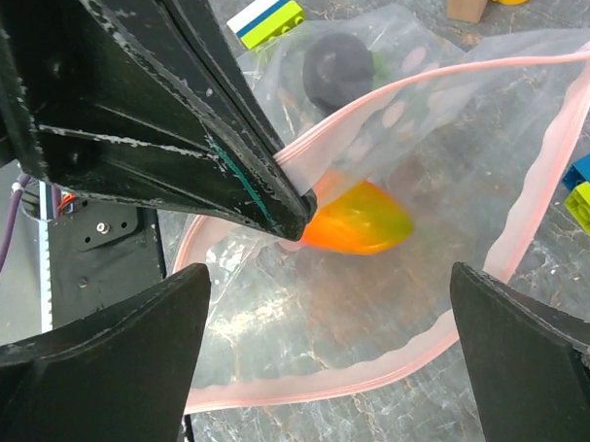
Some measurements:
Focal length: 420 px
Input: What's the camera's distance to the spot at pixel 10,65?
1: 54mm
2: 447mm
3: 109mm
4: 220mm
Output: 3
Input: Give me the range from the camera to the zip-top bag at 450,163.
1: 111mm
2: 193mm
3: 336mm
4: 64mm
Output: 3
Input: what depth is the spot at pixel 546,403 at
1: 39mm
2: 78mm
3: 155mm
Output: 2
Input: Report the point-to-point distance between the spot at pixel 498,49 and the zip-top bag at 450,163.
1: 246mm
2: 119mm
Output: 2
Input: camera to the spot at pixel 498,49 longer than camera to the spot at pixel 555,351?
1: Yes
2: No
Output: 1
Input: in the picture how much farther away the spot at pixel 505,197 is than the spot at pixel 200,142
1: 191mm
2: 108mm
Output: 1
